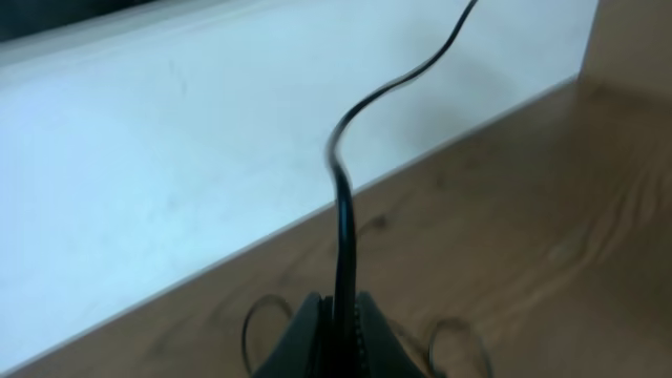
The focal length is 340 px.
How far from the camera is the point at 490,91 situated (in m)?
0.732

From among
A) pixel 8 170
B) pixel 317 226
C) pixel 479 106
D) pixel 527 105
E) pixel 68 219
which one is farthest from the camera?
pixel 527 105

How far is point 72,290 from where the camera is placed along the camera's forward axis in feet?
1.565

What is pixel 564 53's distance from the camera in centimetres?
80.0

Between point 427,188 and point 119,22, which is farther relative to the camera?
point 427,188

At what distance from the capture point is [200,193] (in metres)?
0.503

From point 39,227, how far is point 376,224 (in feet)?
1.548

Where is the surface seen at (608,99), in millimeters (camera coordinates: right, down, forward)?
(622, -208, 777)

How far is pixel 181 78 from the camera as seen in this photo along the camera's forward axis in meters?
0.417

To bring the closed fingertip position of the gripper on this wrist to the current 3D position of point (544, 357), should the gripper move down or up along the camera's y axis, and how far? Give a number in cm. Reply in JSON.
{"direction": "down", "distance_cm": 16.2}

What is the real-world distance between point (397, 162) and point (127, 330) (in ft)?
1.780

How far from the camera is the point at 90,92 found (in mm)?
379

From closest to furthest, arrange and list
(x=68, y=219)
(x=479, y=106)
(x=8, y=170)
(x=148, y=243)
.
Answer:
1. (x=8, y=170)
2. (x=68, y=219)
3. (x=148, y=243)
4. (x=479, y=106)

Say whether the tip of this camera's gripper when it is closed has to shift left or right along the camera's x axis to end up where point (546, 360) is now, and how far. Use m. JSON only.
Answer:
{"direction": "right", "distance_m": 0.241}

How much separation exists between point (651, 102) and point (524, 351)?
0.697 metres

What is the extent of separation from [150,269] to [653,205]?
79.2 centimetres

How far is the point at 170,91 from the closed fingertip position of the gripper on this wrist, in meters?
0.413

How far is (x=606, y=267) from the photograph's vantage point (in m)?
0.465

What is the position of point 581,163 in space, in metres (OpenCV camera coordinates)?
(0.453, -0.049, 0.630)

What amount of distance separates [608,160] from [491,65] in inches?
11.07

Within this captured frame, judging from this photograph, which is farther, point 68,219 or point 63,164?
point 68,219

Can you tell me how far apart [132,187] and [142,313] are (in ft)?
0.707

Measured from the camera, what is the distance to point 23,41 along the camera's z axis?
358 millimetres

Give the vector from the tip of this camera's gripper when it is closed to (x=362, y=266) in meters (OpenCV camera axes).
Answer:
(0.039, 0.086, 0.439)

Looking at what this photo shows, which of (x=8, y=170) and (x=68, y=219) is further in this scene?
(x=68, y=219)

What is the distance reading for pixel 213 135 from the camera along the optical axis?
0.471m

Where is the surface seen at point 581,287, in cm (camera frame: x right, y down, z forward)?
(32.3, 13.0, 44.9)
